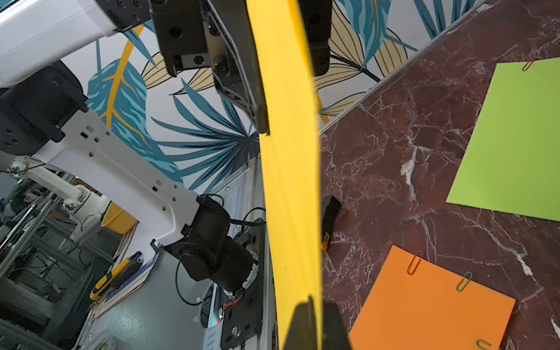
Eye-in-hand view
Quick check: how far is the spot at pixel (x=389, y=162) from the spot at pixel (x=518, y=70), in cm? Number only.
21.1
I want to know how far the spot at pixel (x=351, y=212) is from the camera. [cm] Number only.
54.3
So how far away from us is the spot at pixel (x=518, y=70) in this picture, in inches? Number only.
17.9
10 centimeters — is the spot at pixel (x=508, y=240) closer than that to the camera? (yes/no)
No
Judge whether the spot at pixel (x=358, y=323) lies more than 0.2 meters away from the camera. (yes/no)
Yes
